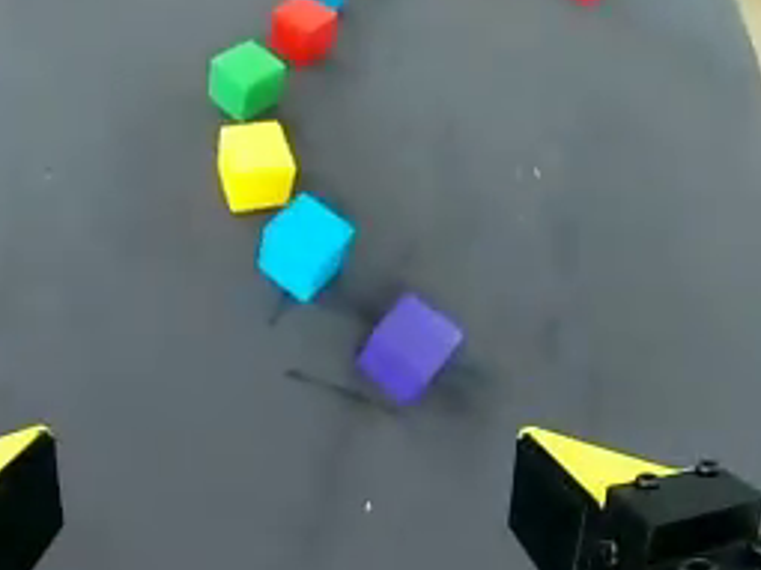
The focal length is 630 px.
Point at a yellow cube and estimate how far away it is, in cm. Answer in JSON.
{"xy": [252, 150], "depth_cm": 30.0}
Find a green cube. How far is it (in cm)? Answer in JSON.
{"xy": [246, 76], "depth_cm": 33.7}
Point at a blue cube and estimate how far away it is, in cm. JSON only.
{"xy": [305, 240], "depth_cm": 27.4}
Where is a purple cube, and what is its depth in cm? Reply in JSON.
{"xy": [413, 344], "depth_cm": 24.9}
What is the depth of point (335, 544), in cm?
22.2
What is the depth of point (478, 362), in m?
0.28
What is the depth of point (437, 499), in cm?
23.7
